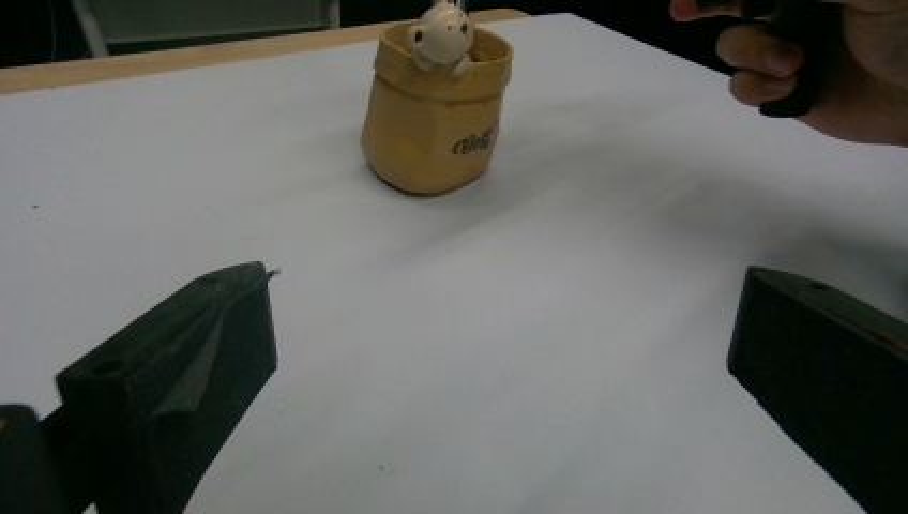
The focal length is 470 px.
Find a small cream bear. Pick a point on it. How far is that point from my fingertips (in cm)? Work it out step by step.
Where the fingertips would meet: pixel (494, 288), depth ≈ 11.4 cm
Small cream bear: pixel (440, 37), depth ≈ 21.1 cm
Ahead = object depth - fingertip depth = 21.1 - 11.4 = 9.7 cm
Right of the fingertips ≈ -1.6 cm
Down from the fingertips ≈ -10.8 cm
Straight-line distance = √(ahead² + right² + down²) = √(9.7² + (-1.6)² + (-10.8)²) = 14.6 cm
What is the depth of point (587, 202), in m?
0.298
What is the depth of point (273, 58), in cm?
39.6
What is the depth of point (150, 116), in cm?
30.3
